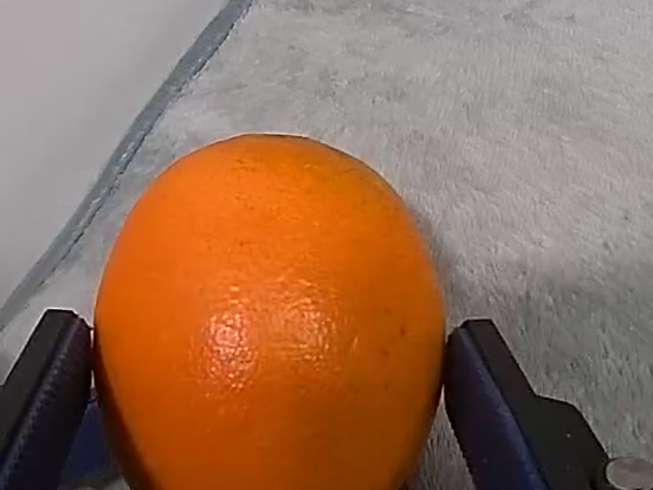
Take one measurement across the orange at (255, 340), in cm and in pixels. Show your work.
Physical size ≈ 5.6 cm
Edge pixels: (96, 363), (443, 313)
Apparent size = √((443 − 96)² + (363 − 313)²) = 351 px
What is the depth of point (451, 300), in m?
0.15
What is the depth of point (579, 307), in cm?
13.3
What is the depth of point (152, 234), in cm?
11.3
